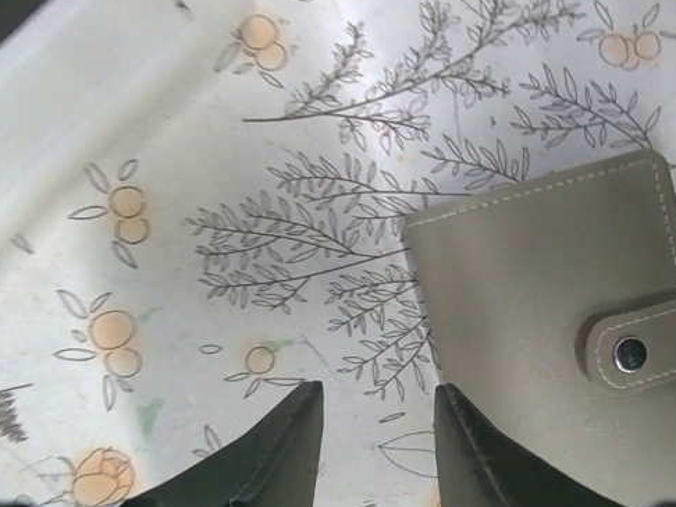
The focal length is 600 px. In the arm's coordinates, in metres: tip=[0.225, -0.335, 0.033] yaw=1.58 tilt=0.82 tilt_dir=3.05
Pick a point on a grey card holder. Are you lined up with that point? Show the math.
Grey card holder: pixel (575, 318)
Where the gripper would land if lowered vertically: (371, 378)
Gap right in the picture ≈ 0.062 m
Gap up in the picture ≈ 0.017 m
Picture right, in the arm's axes = (cos(yaw), sin(yaw)) = (cos(1.58), sin(1.58)) = (-0.009, 1.000)
Picture up, in the arm's axes = (-sin(yaw), cos(yaw)) = (-1.000, -0.009)
Move = gap right × picture right + gap up × picture up = 0.062 × (-0.009, 1.000) + 0.017 × (-1.000, -0.009) = (-0.018, 0.062) m
New position = tip + move = (0.225, -0.335) + (-0.018, 0.062) = (0.207, -0.273) m
Distance to move = √((-0.018)² + 0.062²) = 0.065 m
Lined up (within 0.02 m)? 0.065 ≥ 0.02, so no
